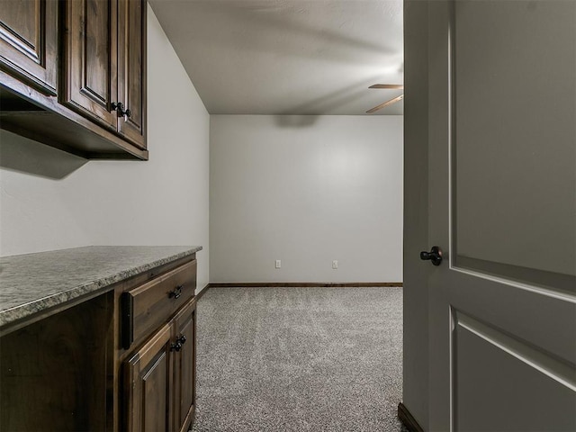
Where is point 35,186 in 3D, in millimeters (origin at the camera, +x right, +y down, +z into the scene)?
(-976, -113, 1263)

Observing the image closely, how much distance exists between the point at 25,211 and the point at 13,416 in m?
0.73

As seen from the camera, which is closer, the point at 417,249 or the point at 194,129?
the point at 417,249

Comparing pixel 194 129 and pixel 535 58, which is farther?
pixel 194 129

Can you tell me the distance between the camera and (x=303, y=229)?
5.02m

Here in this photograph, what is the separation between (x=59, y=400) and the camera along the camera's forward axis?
77cm

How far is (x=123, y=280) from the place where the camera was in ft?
2.76

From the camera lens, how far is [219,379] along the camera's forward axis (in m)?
2.02

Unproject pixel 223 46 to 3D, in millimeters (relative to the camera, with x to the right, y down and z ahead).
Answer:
(-588, -1550, 2984)

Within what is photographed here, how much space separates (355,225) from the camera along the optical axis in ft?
16.6

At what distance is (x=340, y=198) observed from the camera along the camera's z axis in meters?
5.07

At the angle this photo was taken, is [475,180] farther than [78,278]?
Yes

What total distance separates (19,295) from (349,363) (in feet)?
6.97

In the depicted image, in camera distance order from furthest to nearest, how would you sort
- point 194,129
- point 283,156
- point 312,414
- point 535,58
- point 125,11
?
point 283,156
point 194,129
point 312,414
point 125,11
point 535,58

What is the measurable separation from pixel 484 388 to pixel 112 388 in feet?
3.08

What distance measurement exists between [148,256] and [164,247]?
33 centimetres

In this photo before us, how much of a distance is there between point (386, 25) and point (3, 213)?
2.85 meters

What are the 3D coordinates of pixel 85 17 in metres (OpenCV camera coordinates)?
(-0.65, -0.63, 1.04)

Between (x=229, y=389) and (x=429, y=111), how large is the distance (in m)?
1.79

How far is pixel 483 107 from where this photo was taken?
0.86m

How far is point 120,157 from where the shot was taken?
158cm

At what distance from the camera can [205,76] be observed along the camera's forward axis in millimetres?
3645

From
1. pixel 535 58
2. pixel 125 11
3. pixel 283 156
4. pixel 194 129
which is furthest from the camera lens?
pixel 283 156
